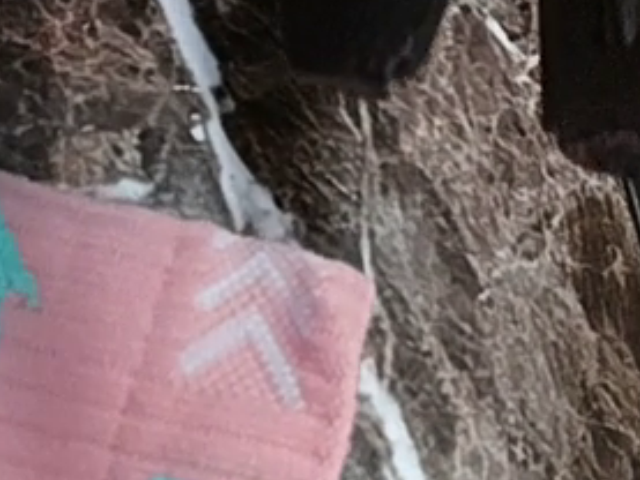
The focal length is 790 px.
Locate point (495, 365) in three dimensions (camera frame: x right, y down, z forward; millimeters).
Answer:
(32, 22, 138)

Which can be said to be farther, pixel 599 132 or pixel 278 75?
pixel 278 75

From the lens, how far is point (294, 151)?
12.8 cm

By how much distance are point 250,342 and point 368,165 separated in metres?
0.05

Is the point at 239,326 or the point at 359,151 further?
the point at 359,151

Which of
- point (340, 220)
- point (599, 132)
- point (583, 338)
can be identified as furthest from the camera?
point (583, 338)

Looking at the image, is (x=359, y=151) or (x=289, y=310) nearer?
(x=289, y=310)

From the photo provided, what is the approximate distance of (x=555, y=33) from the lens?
10.1 centimetres

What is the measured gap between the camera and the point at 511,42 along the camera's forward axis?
0.16 metres

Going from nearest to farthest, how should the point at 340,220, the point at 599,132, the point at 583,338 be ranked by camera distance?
1. the point at 599,132
2. the point at 340,220
3. the point at 583,338

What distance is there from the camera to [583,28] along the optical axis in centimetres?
9.7

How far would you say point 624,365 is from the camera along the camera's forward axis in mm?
158

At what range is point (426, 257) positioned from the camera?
0.14 meters

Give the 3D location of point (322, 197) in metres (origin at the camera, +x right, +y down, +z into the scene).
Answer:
(0.000, -0.007, 0.128)

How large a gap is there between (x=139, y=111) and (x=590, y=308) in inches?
3.80

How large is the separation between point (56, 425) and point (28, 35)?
58 mm

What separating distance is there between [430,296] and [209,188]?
0.140ft

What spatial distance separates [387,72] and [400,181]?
0.07 meters

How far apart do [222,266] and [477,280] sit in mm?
55

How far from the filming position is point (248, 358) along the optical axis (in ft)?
0.32

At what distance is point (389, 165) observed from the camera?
0.449 ft

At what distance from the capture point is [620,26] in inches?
3.76

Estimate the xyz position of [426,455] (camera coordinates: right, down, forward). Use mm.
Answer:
(18, 35, 126)
